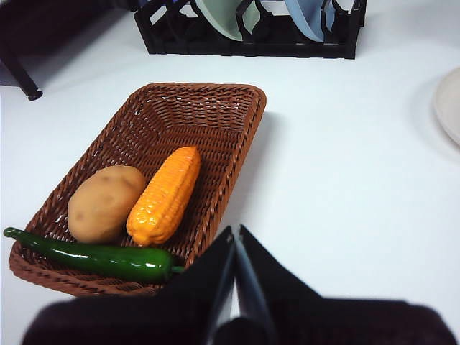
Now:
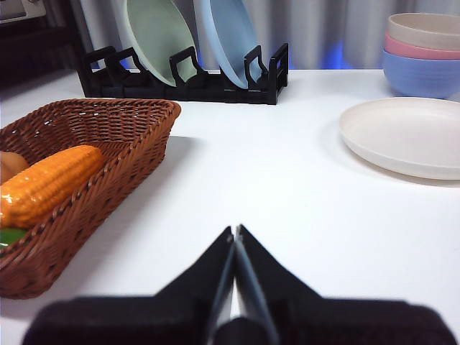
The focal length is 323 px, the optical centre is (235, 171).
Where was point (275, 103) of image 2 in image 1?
[353, 56]
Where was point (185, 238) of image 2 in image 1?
[290, 242]
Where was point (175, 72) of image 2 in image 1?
[241, 25]
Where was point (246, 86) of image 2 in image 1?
[321, 40]
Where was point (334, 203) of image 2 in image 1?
[431, 204]
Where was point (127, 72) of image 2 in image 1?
[184, 17]
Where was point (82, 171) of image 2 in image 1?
[191, 180]
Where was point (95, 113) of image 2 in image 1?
[178, 98]
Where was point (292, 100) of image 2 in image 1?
[373, 49]
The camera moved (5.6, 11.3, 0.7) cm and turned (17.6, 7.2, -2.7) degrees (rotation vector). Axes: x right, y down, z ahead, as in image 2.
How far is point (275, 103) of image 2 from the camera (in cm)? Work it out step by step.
Match in image 1: (353, 56)
Lens distortion: small
Corrected for the turn = (353, 56) rotated by (-17.6, -7.2, 2.7) degrees = (306, 166)
Parallax in y = 166 − 103 = 63 px
Pixels from centre = 166 − 171 = -5 px
Depth = (focal length × move down − pixels from centre × move ahead) / parallax = (323 × 11.3 − (-5) × 0.7) / 63 = (3649.9 − (-3.5)) / 63 = 3653.4 / 63 = 58.0 cm
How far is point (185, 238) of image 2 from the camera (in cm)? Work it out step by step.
Match in image 1: (290, 242)
Lens distortion: small
Corrected for the turn = (290, 242) rotated by (-17.6, -7.2, 2.7) degrees = (247, 358)
Parallax in y = 358 − 238 = 120 px
Pixels from centre = 358 − 171 = 187 px
Depth = (focal length × move down − pixels from centre × move ahead) / parallax = (323 × 11.3 − 187 × 0.7) / 120 = (3649.9 − 130.9) / 120 = 3519 / 120 = 29.3 cm
